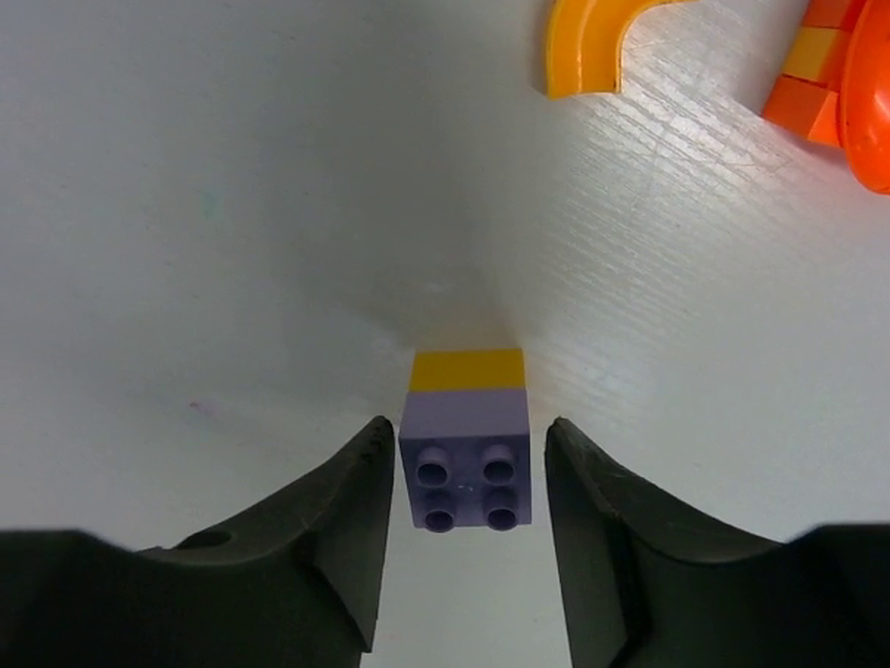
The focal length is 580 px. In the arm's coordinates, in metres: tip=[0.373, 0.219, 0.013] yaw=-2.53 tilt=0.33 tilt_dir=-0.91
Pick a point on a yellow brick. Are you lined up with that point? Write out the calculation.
Yellow brick: at (445, 369)
Going straight down, the gripper lands at: (469, 430)
Gap right in the picture ≈ -0.007 m
Gap up in the picture ≈ 0.007 m
Picture right, in the arm's axes = (cos(yaw), sin(yaw)) = (cos(-2.53), sin(-2.53)) = (-0.819, -0.574)
Picture up, in the arm's axes = (-sin(yaw), cos(yaw)) = (0.574, -0.819)
Move = gap right × picture right + gap up × picture up = -0.007 × (-0.819, -0.574) + 0.007 × (0.574, -0.819) = (0.010, -0.002) m
Target = tip + move = (0.373, 0.219) + (0.010, -0.002) = (0.383, 0.217) m
Distance to move = √(0.010² + (-0.002)²) = 0.010 m
Lined up (within 0.02 m)? 0.010 < 0.02, so yes
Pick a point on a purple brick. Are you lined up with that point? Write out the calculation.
Purple brick: at (461, 438)
Going straight down, the gripper lands at: (469, 430)
Gap right in the picture ≈ -0.001 m
Gap up in the picture ≈ 0.007 m
Picture right, in the arm's axes = (cos(yaw), sin(yaw)) = (cos(-2.53), sin(-2.53)) = (-0.819, -0.574)
Picture up, in the arm's axes = (-sin(yaw), cos(yaw)) = (0.574, -0.819)
Move = gap right × picture right + gap up × picture up = -0.001 × (-0.819, -0.574) + 0.007 × (0.574, -0.819) = (0.005, -0.005) m
Target = tip + move = (0.373, 0.219) + (0.005, -0.005) = (0.378, 0.214) m
Distance to move = √(0.005² + (-0.005)²) = 0.007 m
Lined up (within 0.02 m)? 0.007 < 0.02, so yes
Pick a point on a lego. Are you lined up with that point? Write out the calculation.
Lego: at (592, 13)
Going straight down, the gripper lands at: (469, 430)
Gap right in the picture ≈ 0.027 m
Gap up in the picture ≈ 0.094 m
Picture right, in the arm's axes = (cos(yaw), sin(yaw)) = (cos(-2.53), sin(-2.53)) = (-0.819, -0.574)
Picture up, in the arm's axes = (-sin(yaw), cos(yaw)) = (0.574, -0.819)
Move = gap right × picture right + gap up × picture up = 0.027 × (-0.819, -0.574) + 0.094 × (0.574, -0.819) = (0.032, -0.092) m
Target = tip + move = (0.373, 0.219) + (0.032, -0.092) = (0.405, 0.127) m
Distance to move = √(0.032² + (-0.092)²) = 0.097 m
Lined up (within 0.02 m)? 0.097 ≥ 0.02, so no
